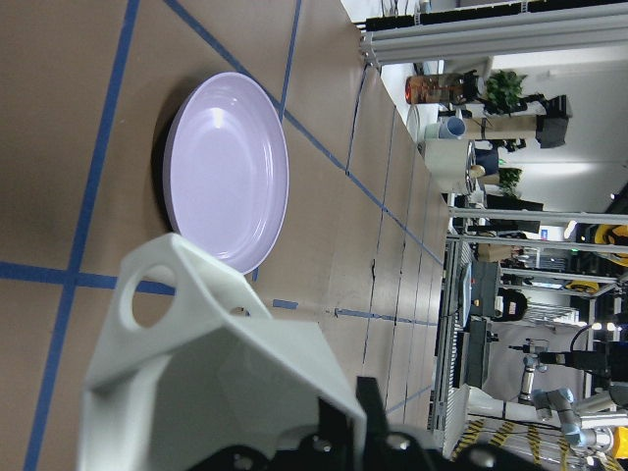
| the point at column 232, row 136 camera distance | 473 mm |
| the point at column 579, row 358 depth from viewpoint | 812 mm |
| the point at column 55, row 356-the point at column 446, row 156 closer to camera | The point at column 55, row 356 |
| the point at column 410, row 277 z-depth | 1312 mm |
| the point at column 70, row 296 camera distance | 322 mm |
